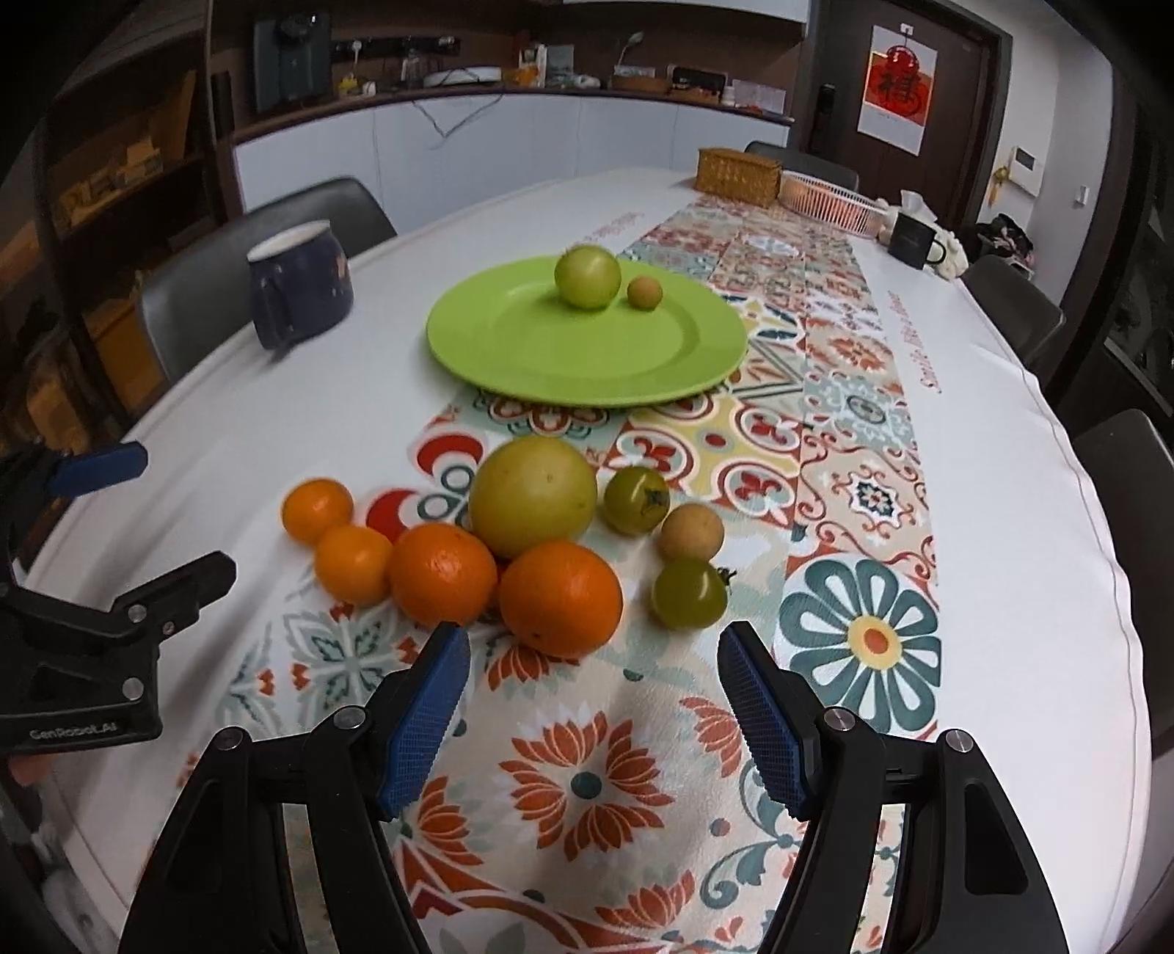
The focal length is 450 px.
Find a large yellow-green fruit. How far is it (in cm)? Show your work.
Position in the image: (534, 494)
Opposite edges: (468, 512), (595, 472)
Apparent span = sqrt((595 - 468)**2 + (512 - 472)**2) = 133 px
True span ~ 5.0 cm
Depth = focal length * true span / apparent span = 450 * 5.0 / 133 = 16.9 cm
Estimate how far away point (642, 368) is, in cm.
27.1
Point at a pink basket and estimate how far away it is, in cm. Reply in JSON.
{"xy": [830, 202], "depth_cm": 65.8}
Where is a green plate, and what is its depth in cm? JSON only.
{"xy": [514, 352], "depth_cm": 27.8}
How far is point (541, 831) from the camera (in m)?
0.120
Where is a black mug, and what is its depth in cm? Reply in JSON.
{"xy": [914, 238], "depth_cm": 58.1}
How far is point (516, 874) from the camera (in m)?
0.109
